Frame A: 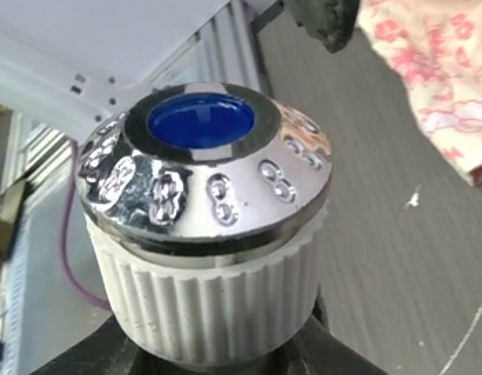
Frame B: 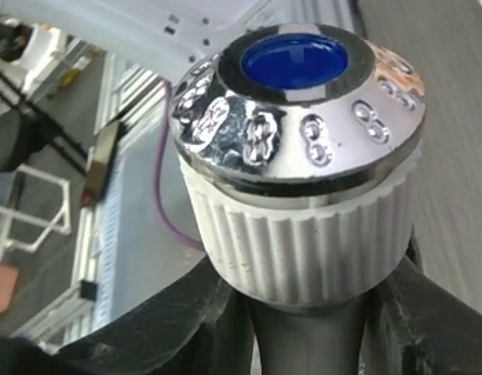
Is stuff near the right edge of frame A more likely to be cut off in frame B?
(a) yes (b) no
a
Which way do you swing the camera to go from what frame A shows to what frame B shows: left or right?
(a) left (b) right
a
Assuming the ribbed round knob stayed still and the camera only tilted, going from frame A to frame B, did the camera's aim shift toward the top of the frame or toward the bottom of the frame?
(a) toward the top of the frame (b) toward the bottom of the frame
b
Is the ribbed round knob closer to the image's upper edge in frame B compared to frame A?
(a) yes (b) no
a
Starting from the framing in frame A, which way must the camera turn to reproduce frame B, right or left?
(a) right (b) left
b
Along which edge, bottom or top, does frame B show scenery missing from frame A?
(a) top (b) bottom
b
